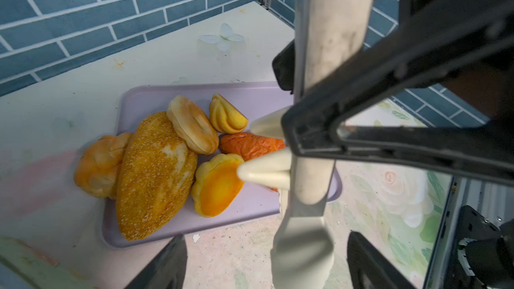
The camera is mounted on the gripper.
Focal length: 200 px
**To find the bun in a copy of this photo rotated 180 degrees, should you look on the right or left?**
right

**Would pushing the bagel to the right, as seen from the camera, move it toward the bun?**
no

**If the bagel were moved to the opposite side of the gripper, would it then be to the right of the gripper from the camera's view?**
yes

